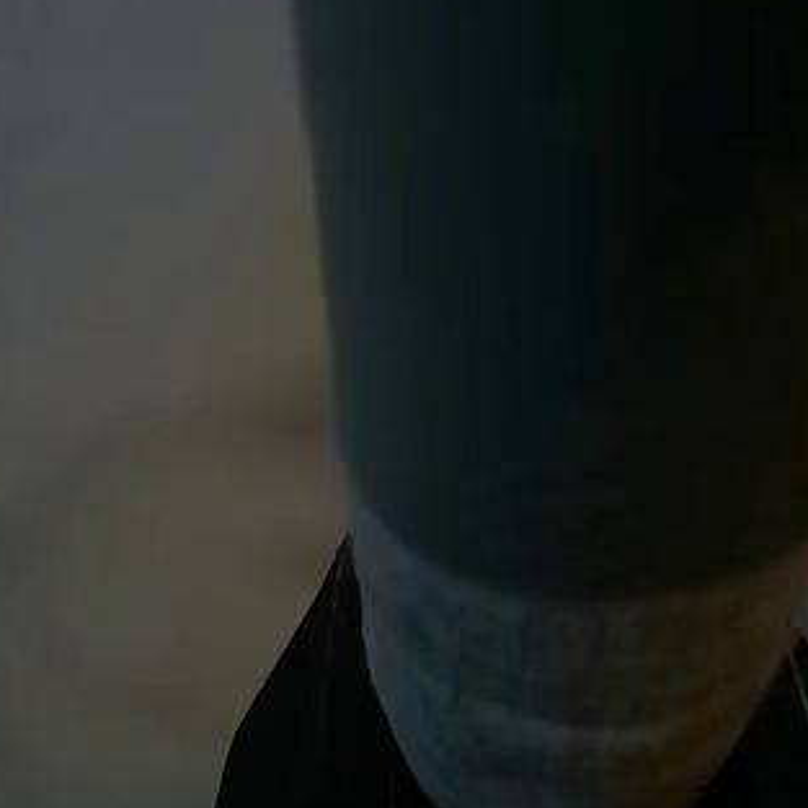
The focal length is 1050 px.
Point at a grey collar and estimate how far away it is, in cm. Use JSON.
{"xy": [564, 706], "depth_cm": 5.7}
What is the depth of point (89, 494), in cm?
31.4
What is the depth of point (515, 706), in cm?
5.8
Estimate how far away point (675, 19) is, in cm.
4.3
